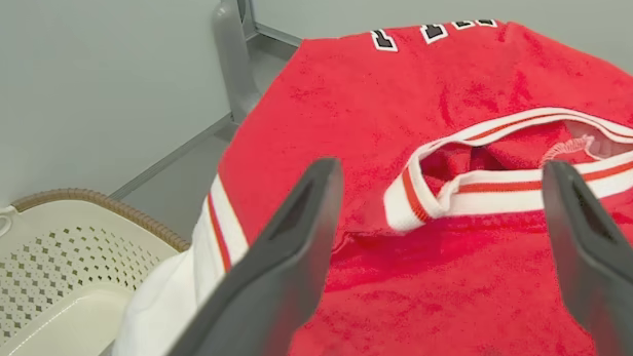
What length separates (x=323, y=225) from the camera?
0.299 ft

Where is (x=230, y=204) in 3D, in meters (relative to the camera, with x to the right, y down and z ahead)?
(-0.031, 0.010, 0.199)

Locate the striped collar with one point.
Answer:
(541, 181)

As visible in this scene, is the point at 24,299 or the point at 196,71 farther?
the point at 196,71

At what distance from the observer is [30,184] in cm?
58.3

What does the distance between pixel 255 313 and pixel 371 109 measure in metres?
0.158

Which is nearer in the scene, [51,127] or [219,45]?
[51,127]

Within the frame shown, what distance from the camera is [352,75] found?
0.786 feet

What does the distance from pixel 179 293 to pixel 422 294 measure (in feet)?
0.324

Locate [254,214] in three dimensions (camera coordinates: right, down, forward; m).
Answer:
(-0.021, 0.013, 0.189)

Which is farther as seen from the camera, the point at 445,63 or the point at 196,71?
the point at 196,71

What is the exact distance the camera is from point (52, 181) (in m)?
0.600

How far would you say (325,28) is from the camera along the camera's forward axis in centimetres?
87.9

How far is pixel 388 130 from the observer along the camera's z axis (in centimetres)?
21.0

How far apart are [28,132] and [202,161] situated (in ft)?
0.743

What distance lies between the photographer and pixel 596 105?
240 mm

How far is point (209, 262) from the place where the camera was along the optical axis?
0.192 m

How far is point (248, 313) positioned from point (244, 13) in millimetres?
933
